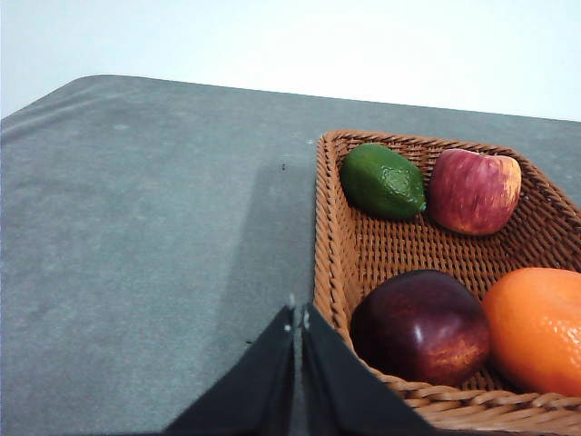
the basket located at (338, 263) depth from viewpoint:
23cm.
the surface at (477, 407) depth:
16cm.
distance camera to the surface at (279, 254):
33cm.
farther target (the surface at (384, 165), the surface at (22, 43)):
The surface at (22, 43).
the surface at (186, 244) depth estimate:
34cm.
